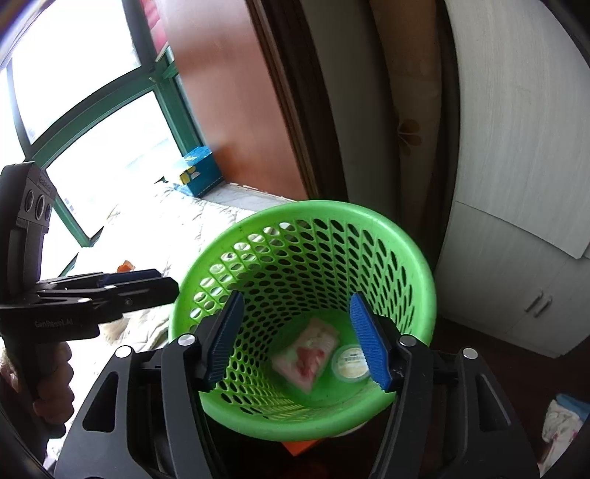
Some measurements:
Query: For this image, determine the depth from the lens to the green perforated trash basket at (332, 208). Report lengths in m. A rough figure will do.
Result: It's roughly 0.28 m from the lens.
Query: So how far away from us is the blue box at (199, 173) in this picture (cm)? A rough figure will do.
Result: 55 cm, roughly.
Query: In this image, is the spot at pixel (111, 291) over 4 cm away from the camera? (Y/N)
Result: Y.
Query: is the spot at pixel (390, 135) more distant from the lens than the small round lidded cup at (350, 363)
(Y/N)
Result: Y.
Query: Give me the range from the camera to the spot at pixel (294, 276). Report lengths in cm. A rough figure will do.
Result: About 37 cm.
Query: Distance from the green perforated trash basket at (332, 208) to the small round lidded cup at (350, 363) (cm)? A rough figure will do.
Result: Somewhere around 25 cm.
